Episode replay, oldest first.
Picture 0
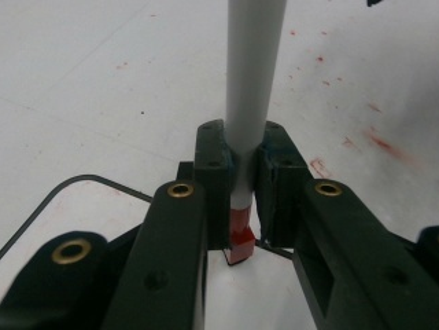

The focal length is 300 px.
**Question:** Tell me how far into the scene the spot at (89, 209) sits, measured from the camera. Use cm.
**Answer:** 15.6 centimeters

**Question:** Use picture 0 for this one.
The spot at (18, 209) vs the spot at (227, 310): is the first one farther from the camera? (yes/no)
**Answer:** yes

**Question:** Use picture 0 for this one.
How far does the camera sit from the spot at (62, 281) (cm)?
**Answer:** 5.2 centimeters

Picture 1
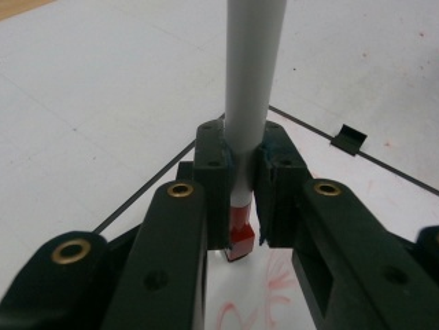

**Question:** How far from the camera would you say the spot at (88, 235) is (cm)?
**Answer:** 6.5 centimeters

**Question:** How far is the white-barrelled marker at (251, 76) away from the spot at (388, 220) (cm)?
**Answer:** 12.2 centimeters

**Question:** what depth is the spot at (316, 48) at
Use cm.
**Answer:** 25.4 centimeters

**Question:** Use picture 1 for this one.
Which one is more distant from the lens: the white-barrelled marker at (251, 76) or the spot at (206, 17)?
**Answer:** the spot at (206, 17)

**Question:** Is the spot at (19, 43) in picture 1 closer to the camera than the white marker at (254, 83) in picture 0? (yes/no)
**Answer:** no

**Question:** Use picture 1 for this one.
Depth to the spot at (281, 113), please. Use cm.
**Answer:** 19.8 centimeters

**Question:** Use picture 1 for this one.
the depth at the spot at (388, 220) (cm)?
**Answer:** 15.2 centimeters

